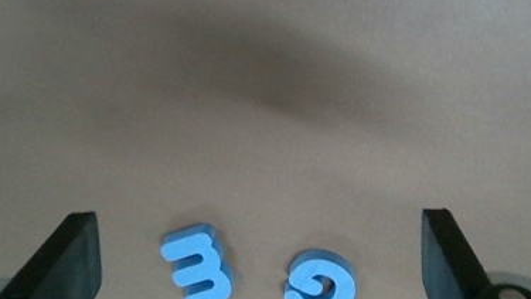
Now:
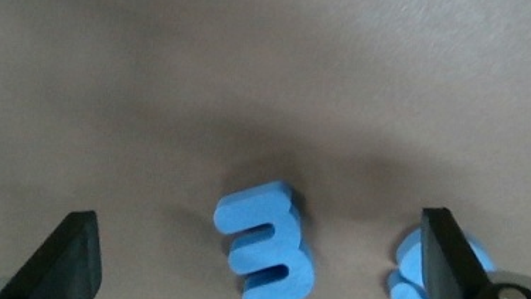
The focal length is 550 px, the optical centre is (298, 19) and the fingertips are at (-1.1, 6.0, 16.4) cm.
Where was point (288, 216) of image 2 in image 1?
[211, 249]
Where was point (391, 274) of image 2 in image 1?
[286, 283]
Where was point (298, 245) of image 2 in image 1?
[219, 267]
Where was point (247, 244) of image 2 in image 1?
[185, 267]
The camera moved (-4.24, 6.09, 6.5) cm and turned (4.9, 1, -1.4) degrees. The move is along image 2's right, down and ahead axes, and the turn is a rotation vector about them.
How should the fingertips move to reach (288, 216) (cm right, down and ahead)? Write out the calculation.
Same point in image 1: (211, 249)
Lens distortion: small
With the camera's turn undone = (211, 249) rotated by (-4.9, -1, 1.4) degrees = (191, 305)
Disparity in x = 191 − 288 = -97 px
Pixels from centre = 191 − 298 = -107 px
Depth = (focal length × move right − pixels from centre × move ahead) / disparity = (550 × (-4.24) − (-107) × 6.5) / (-97) = (-2332 − (-695.5)) / (-97) = -1636.5 / (-97) = 16.9 cm
Right of the camera = (x − centre x) × depth / focal length = (288 − 298) × 16.9 / 550 = -0.3 cm
Down from the camera = (y − centre y) × depth / focal length = (216 − 19) × 16.9 / 550 = 6.1 cm
From the fingertips = (right, down, depth) − fingertips = (-0.3, 6.1, 16.9) − (-1.1, 6.0, 16.4) = (0.8, 0.1, 0.5) cm
Between the fingers? yes
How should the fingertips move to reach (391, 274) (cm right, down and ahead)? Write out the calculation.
Same point in image 1: (286, 283)
Lens distortion: small
With the camera's turn undone = (286, 283) rotated by (-4.9, -1, 1.4) degrees = (268, 343)
Disparity in x = 268 − 391 = -123 px
Pixels from centre = 268 − 298 = -30 px
Depth = (focal length × move right − pixels from centre × move ahead) / disparity = (550 × (-4.24) − (-30) × 6.5) / (-123) = (-2332 − (-195)) / (-123) = -2137 / (-123) = 17.4 cm
Right of the camera = (x − centre x) × depth / focal length = (391 − 298) × 17.4 / 550 = 2.9 cm
Down from the camera = (y − centre y) × depth / focal length = (274 − 19) × 17.4 / 550 = 8.1 cm
From the fingertips = (right, down, depth) − fingertips = (2.9, 8.1, 17.4) − (-1.1, 6.0, 16.4) = (4.0, 2.1, 1.0) cm
Between the fingers? no
